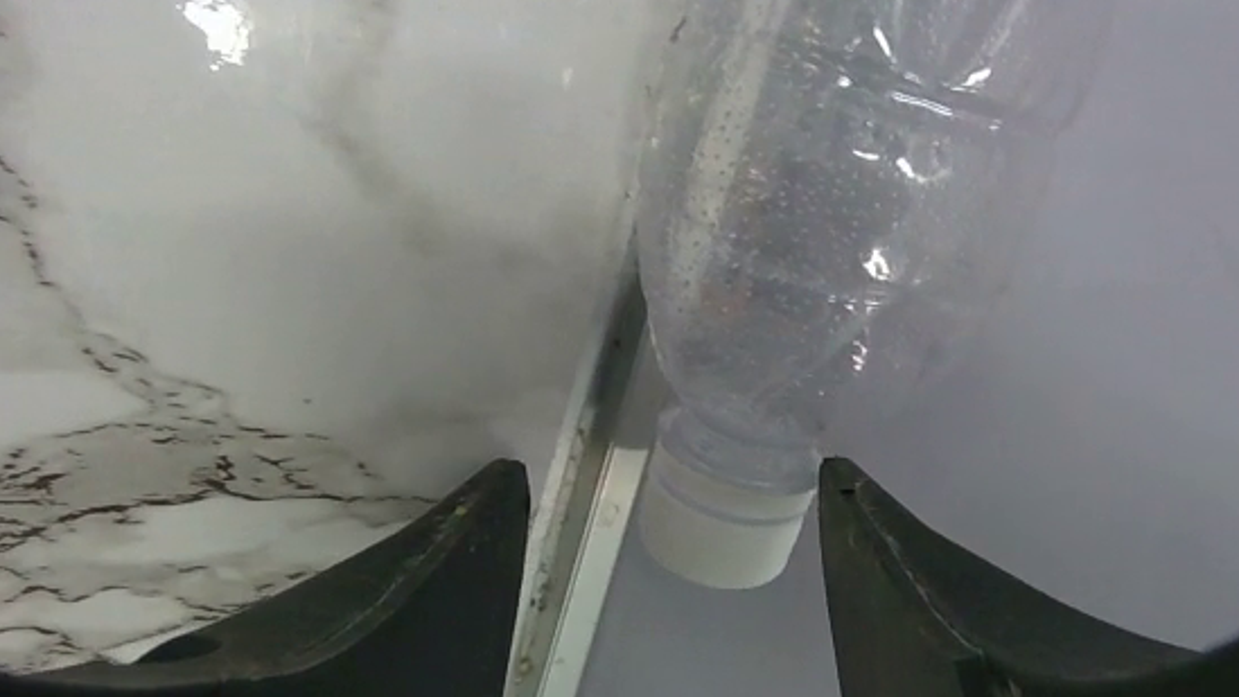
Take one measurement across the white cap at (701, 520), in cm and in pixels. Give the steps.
Real span ≈ 2.8 cm
Edge pixels: (639, 502), (790, 547)
Span in pixels = √((790 − 639)² + (547 − 502)²) = 158 px
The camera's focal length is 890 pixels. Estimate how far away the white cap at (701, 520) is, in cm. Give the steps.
Depth = focal length × real span / span in pixels = 890 × 2.8 / 158 = 15.8 cm
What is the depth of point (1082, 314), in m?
0.136
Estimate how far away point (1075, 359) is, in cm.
13.7
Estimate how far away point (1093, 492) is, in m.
0.135
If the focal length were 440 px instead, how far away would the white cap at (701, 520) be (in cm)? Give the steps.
Depth = focal length × real span / span in pixels = 440 × 2.8 / 158 = 7.8 cm
